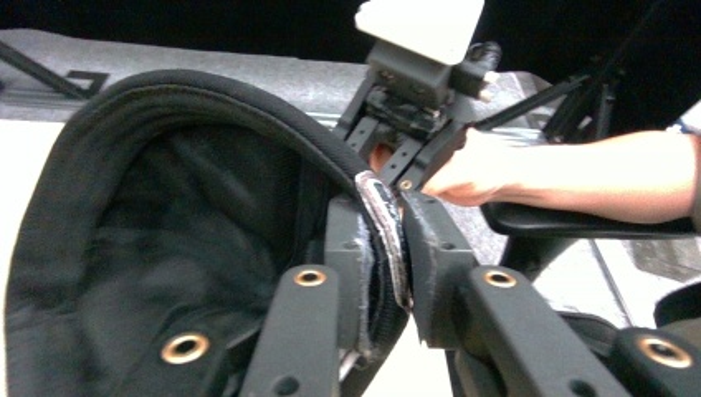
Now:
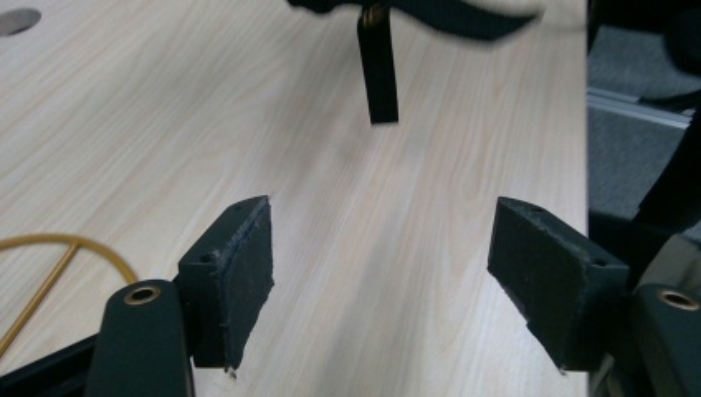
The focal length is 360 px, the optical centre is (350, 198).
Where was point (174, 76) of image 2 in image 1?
out of view
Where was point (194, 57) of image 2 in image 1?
out of view
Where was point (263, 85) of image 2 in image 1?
out of view
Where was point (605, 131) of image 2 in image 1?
hidden
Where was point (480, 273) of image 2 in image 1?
out of view
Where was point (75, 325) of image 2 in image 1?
out of view
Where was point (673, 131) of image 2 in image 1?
hidden
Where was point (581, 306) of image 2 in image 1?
on the gripper
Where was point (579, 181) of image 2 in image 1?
out of view
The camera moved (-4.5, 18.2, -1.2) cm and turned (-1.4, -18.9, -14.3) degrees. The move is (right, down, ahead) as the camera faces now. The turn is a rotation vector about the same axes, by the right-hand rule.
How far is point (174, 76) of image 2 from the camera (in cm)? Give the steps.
In image 1: out of view, so can't triangulate
Depth ≈ 29.5 cm
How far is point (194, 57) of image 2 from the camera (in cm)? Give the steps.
In image 1: out of view, so can't triangulate
Depth ≈ 30.9 cm
